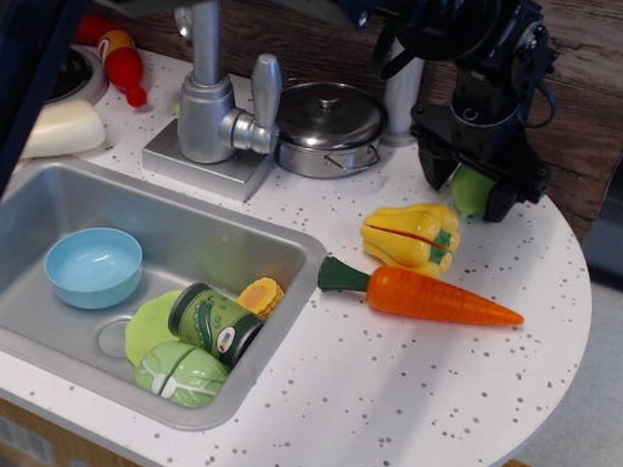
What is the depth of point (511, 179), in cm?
49.6
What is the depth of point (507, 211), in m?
0.514
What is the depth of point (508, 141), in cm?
49.4
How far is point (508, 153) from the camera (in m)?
0.491
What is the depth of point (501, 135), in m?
0.477
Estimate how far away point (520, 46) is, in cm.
39.0
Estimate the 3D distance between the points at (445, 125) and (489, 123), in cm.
6.1
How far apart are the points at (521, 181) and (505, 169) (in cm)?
1.6
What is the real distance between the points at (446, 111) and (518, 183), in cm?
6.9
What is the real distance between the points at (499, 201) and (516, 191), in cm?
1.6
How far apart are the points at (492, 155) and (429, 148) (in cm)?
4.8
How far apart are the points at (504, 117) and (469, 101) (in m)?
0.023
